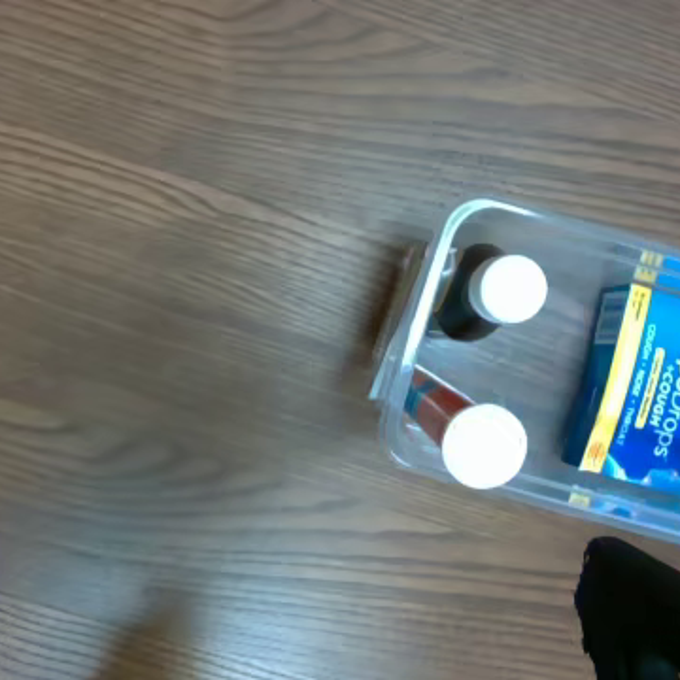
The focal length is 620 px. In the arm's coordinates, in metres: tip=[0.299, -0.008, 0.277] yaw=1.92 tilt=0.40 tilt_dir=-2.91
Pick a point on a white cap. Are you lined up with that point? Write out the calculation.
White cap: at (484, 442)
Spot straight below the gripper: (259, 370)
Gap right in the image ≈ 0.089 m
Gap up in the image ≈ -0.014 m
Image right, in the arm's axes = (cos(yaw), sin(yaw)) = (cos(1.92), sin(1.92)) = (-0.342, 0.940)
Image up, in the arm's axes = (-sin(yaw), cos(yaw)) = (-0.940, -0.342)
Move = gap right × image right + gap up × image up = 0.089 × (-0.342, 0.940) + (-0.014) × (-0.940, -0.342) = (-0.017, 0.088) m
Target = tip + move = (0.299, -0.008) + (-0.017, 0.088) = (0.282, 0.080) m
Length of the move = √((-0.017)² + 0.088²) = 0.090 m
Lined up (within 0.02 m)? 0.090 ≥ 0.02, so no
